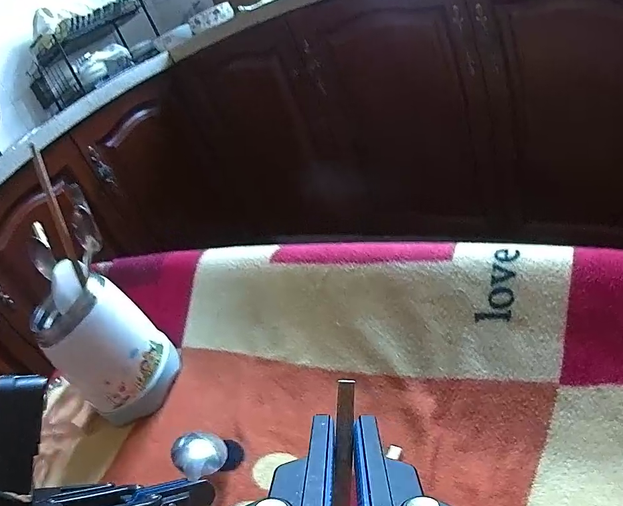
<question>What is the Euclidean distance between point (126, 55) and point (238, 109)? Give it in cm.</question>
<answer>Close to 59.4 centimetres.</answer>
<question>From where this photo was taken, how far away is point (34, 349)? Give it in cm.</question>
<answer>Maybe 77.9 centimetres.</answer>
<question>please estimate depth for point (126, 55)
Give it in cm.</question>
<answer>Roughly 127.9 centimetres from the viewpoint.</answer>
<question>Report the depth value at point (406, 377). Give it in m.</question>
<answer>0.269 metres.</answer>
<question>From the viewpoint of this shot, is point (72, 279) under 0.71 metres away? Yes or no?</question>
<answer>yes</answer>
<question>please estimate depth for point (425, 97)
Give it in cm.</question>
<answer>About 85.7 centimetres from the camera.</answer>
